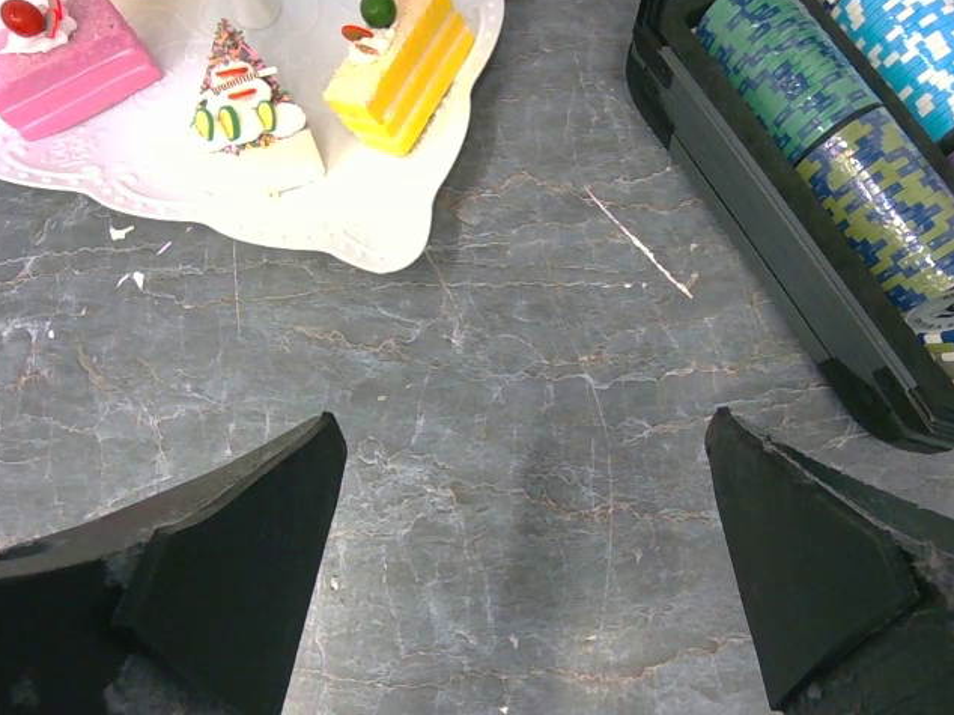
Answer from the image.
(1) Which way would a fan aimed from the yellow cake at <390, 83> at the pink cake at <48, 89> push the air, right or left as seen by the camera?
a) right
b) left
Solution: b
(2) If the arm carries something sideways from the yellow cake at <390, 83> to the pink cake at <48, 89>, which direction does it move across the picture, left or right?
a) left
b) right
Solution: a
